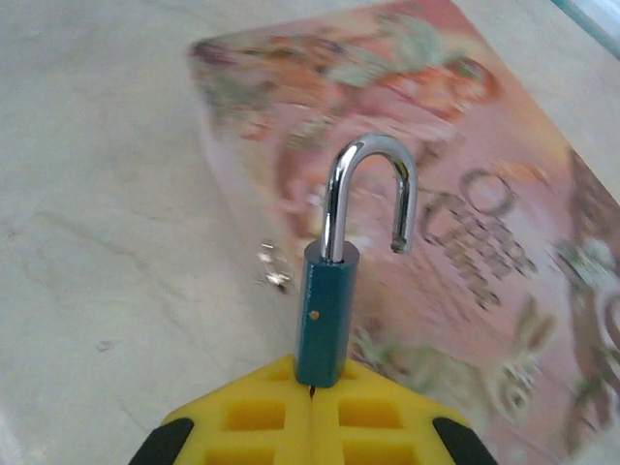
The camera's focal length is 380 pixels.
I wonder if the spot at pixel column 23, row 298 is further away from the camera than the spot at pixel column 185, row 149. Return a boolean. false
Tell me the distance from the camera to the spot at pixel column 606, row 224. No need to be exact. 0.20 m
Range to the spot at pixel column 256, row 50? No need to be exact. 0.20 m
